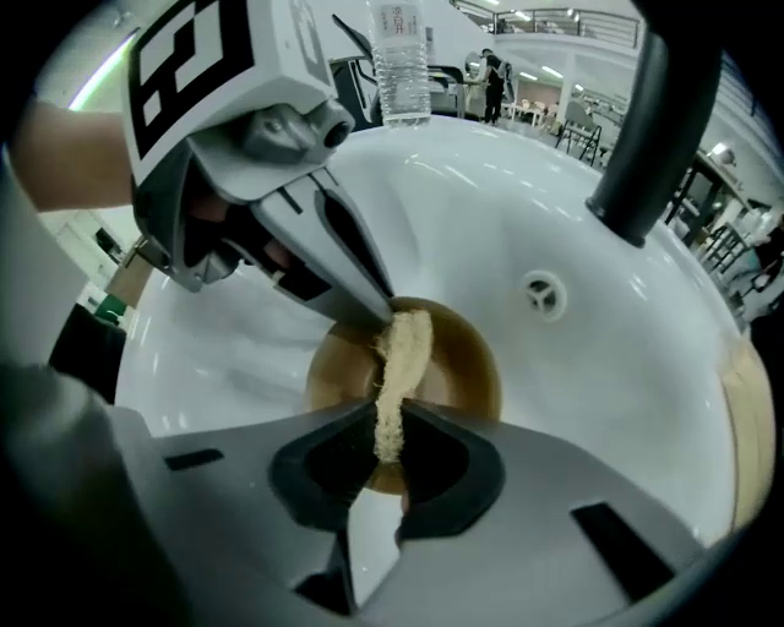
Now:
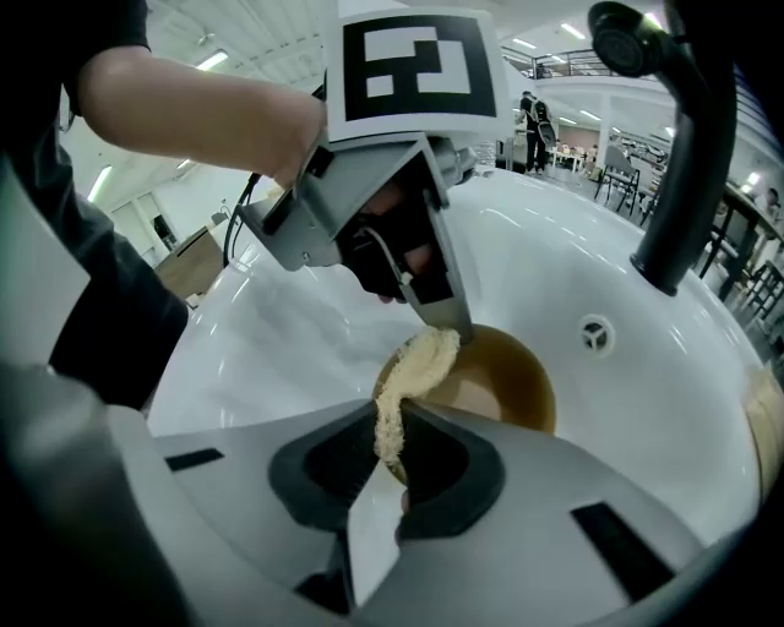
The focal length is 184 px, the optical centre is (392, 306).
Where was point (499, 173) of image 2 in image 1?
[437, 121]
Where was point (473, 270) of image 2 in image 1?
[408, 230]
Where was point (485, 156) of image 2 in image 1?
[419, 101]
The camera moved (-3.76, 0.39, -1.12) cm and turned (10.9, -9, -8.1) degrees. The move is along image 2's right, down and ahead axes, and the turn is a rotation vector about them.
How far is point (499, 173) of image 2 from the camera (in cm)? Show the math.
In image 1: (437, 121)
Lens distortion: too large to triangulate
Depth ≈ 21.4 cm
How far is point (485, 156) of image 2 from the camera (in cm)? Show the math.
In image 1: (419, 101)
Lens distortion: too large to triangulate
Depth ≈ 19.7 cm
